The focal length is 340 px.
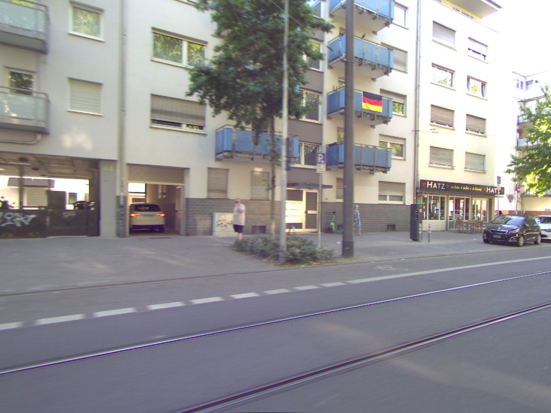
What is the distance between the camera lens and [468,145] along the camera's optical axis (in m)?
26.0

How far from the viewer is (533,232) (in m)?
18.0

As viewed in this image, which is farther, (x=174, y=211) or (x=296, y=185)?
(x=296, y=185)

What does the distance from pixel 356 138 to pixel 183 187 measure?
1068cm

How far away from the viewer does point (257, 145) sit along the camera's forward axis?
15.3 meters

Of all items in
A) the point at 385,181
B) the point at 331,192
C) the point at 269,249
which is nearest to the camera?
the point at 269,249

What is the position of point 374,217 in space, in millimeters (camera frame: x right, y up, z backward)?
(6139, -672, -21064)

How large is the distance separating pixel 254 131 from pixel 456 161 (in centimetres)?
1911

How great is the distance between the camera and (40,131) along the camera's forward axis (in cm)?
1202

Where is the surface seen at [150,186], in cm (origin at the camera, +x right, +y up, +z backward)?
(-833, 129, -2249)

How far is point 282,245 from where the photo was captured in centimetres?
979

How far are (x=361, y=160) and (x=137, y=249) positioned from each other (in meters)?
12.6

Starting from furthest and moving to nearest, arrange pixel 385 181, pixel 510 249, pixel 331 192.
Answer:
1. pixel 385 181
2. pixel 331 192
3. pixel 510 249

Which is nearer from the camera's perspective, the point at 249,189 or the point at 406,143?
the point at 249,189

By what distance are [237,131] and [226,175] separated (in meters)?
2.19

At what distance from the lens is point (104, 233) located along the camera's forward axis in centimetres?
1336

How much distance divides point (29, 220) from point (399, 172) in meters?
19.9

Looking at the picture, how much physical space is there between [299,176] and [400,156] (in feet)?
26.9

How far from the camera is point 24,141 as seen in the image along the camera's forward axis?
1177 cm

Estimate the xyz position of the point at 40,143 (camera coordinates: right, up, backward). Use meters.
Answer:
(-8.46, 2.20, -12.11)

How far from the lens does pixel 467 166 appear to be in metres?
26.2

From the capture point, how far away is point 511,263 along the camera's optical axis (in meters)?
9.93
